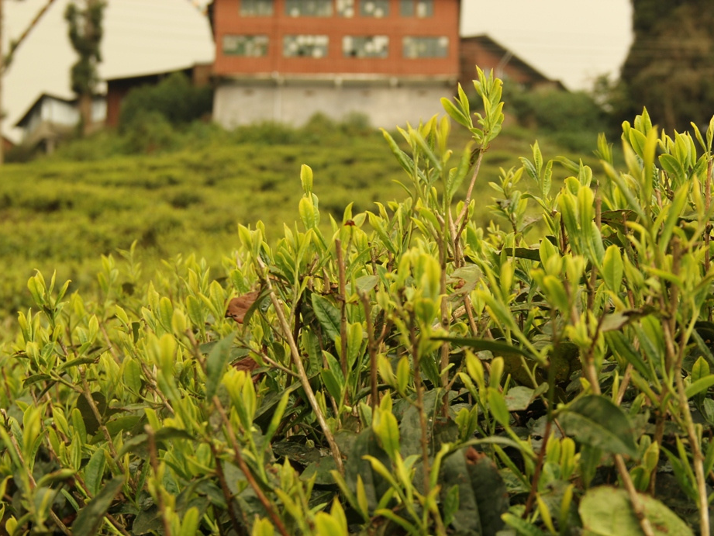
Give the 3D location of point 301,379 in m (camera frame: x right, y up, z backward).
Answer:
(-0.07, -0.15, -0.89)

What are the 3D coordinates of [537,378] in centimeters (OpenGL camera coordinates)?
(27, -17, -100)

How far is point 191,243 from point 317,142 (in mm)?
17552

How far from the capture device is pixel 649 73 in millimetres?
29027

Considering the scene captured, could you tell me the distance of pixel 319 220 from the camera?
3.52 ft

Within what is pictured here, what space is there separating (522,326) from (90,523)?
0.71 metres

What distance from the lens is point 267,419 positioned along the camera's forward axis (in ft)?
3.16

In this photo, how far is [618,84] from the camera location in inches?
1252

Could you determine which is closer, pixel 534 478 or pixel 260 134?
pixel 534 478

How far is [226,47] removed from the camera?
30814 millimetres

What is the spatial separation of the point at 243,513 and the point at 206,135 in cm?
2958

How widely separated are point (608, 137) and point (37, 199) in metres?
24.8

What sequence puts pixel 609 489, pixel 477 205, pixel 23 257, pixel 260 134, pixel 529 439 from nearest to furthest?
1. pixel 609 489
2. pixel 529 439
3. pixel 23 257
4. pixel 477 205
5. pixel 260 134

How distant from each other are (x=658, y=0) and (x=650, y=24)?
42.5 inches

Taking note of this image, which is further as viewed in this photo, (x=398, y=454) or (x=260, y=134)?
(x=260, y=134)

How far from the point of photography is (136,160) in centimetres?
2233

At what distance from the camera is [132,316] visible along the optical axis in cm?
198

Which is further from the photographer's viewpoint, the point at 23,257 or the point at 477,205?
the point at 477,205

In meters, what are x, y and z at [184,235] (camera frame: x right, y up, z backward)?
(-2.61, 0.49, -10.16)

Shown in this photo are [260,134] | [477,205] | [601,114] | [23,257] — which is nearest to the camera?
[23,257]

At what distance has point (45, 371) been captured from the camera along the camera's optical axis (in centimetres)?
113

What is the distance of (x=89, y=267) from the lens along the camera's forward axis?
7.25m

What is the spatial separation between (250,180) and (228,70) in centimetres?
1495
